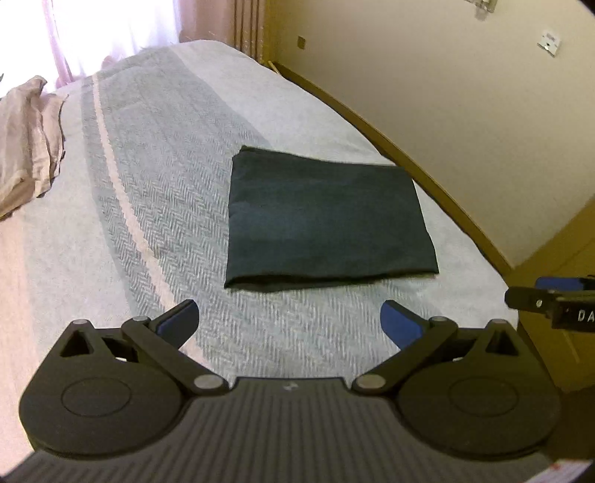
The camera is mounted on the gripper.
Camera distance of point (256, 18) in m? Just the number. 1.261
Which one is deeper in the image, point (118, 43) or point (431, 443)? point (118, 43)
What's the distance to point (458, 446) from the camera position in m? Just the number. 0.039
